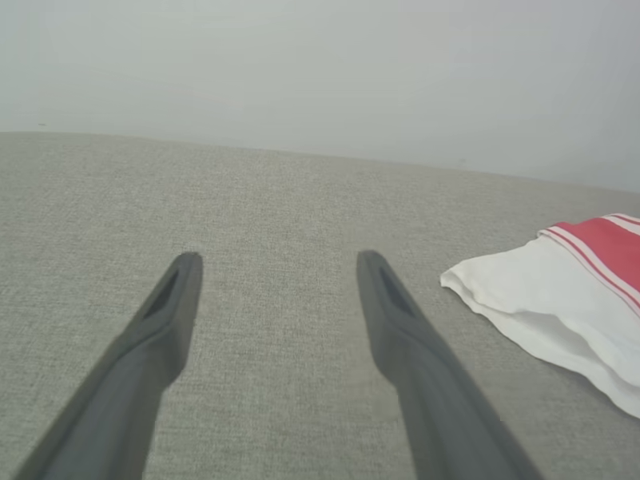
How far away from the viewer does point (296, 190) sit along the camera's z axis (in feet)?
1.100

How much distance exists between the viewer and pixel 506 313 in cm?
24.1

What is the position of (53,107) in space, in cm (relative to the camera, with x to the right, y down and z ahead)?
(-38.0, -19.0, 52.5)

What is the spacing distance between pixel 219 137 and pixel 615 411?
1.730 feet

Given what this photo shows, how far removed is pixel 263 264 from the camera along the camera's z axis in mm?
246

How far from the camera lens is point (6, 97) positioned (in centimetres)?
51.3

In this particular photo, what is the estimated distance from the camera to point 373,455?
0.546 ft

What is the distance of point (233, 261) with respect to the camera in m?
0.244

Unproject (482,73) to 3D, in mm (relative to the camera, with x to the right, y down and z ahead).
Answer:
(218, -226, 539)

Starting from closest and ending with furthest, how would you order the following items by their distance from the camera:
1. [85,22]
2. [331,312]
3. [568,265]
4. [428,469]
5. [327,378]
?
[428,469]
[327,378]
[331,312]
[568,265]
[85,22]

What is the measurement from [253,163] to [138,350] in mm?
323

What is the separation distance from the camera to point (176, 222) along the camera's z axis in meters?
0.270

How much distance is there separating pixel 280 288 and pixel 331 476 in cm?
10.3

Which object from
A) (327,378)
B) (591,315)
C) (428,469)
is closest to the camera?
(428,469)

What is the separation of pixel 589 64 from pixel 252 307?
587mm

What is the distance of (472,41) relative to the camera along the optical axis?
514mm

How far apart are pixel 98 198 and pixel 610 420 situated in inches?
13.52

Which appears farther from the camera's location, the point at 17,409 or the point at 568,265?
the point at 568,265

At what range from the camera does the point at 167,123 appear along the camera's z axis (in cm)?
55.0

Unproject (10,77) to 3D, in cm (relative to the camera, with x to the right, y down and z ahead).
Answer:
(-42.5, -22.4, 49.7)

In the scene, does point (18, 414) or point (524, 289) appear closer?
point (18, 414)

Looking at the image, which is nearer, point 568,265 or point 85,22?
point 568,265

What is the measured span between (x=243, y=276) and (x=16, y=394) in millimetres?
123
